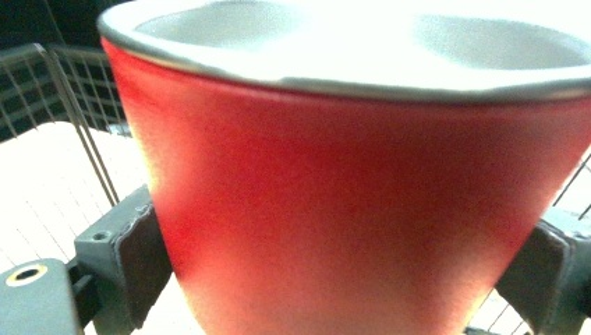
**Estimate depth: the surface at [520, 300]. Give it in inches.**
3 in

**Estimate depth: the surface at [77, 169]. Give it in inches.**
14 in

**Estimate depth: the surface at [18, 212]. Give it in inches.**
11 in

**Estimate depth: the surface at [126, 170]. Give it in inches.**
14 in

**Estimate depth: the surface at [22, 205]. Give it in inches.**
12 in

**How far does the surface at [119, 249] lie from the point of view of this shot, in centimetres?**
6 cm

